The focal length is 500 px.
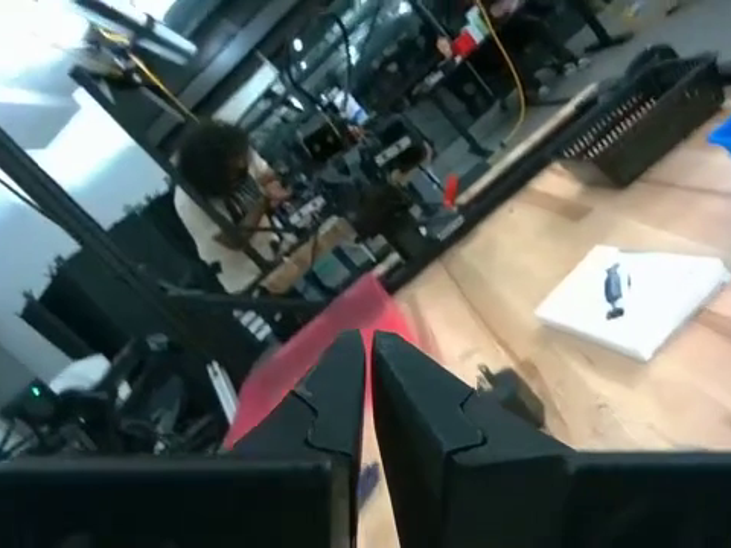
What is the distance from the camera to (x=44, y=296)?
372.8cm

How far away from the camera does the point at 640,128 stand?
1.667 ft

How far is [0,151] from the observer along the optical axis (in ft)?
2.21

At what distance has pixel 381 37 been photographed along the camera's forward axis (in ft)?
13.61

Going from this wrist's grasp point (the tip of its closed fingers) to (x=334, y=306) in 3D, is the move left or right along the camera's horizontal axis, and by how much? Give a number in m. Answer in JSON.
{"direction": "left", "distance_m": 0.049}

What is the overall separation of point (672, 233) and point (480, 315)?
191 millimetres

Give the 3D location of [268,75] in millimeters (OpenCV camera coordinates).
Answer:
(-831, -1697, 4173)

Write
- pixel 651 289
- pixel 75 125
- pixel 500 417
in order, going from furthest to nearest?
pixel 75 125
pixel 651 289
pixel 500 417

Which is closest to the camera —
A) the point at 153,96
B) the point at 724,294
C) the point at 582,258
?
the point at 724,294

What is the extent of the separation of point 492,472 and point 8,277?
197.69 inches

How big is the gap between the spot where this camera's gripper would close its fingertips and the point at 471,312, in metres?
0.47

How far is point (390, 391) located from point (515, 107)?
4.56 meters

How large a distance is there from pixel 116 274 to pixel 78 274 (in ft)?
10.14

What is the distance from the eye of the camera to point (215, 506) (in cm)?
3.4

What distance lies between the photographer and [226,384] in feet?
2.55

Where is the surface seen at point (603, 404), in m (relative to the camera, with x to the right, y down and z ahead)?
(0.155, 0.085, 0.337)

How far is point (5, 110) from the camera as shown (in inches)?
129.40

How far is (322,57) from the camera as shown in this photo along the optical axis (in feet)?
13.70

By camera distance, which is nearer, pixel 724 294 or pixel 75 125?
pixel 724 294

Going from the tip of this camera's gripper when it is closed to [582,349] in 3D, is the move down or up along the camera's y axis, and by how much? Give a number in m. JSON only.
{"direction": "down", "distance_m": 0.039}

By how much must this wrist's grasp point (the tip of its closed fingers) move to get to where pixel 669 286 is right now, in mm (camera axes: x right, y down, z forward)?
(206, -9, 246)

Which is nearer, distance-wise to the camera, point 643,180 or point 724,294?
point 724,294

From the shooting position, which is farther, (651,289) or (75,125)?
(75,125)

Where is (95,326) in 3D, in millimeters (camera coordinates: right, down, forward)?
(-2005, 390, 3527)

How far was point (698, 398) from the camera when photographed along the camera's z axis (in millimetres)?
294

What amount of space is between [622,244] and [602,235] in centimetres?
3.7

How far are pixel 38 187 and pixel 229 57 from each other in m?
3.87
